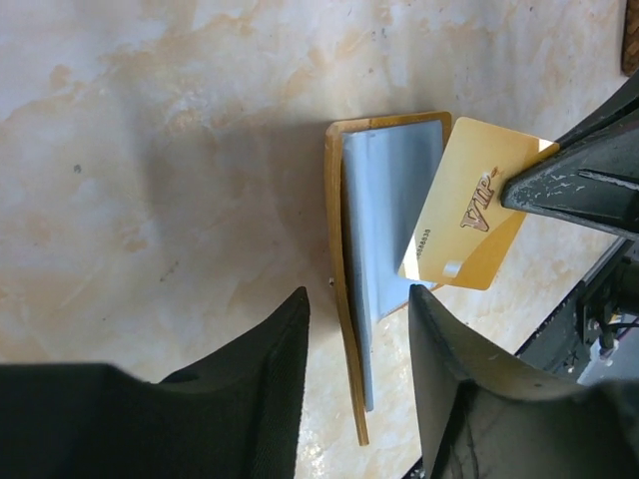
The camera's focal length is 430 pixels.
Camera distance of the spot at (492, 86)? (in cm) No need to be exact. Reply in plain English.
Somewhere near 26 centimetres.
What's the camera's distance to the spot at (540, 56)? (in cm) No need to be exact. Reply in plain English.
The depth is 29 centimetres.
What is the distance between the camera and the gold card near (464, 216)? (in cm) No need to be exact. Reply in plain English.
It's about 20 centimetres away.
